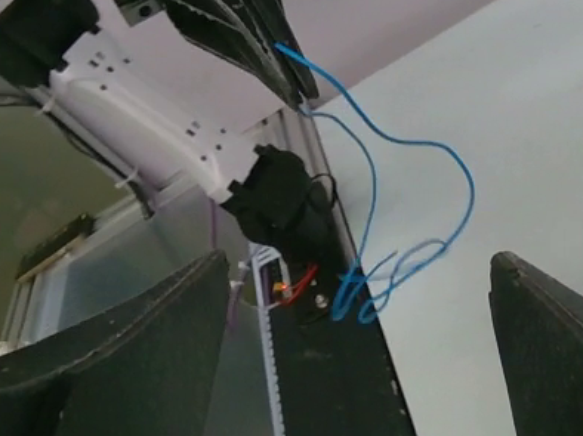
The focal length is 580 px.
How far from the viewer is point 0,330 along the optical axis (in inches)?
49.77

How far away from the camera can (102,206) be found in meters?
1.082

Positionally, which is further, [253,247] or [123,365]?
[253,247]

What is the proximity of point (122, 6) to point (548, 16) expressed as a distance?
1.987ft

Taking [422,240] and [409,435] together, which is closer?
[409,435]

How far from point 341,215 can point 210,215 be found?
0.232 metres

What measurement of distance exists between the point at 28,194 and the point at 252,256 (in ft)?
1.945

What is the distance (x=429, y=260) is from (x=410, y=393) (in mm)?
139

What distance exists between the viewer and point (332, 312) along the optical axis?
61.6cm

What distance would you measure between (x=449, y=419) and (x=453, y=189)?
248 millimetres

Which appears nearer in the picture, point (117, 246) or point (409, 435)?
point (409, 435)

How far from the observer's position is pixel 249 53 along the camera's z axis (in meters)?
0.248

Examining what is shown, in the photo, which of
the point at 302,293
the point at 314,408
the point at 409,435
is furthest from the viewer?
the point at 302,293

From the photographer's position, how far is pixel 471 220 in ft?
1.916

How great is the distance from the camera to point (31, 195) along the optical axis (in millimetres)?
1140

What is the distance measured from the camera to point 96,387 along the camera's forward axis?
79 mm

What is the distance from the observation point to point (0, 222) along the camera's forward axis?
3.860ft

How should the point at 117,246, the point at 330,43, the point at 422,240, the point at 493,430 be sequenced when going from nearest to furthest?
the point at 493,430 → the point at 422,240 → the point at 330,43 → the point at 117,246

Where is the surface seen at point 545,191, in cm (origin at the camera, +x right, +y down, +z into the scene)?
(25.3, -2.6, 55.2)

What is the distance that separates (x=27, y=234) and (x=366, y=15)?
787 millimetres

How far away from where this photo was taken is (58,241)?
1028 millimetres

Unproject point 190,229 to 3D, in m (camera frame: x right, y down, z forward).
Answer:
(-0.144, 0.016, 0.863)

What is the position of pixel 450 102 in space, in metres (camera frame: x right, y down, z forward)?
(0.200, -0.145, 0.705)
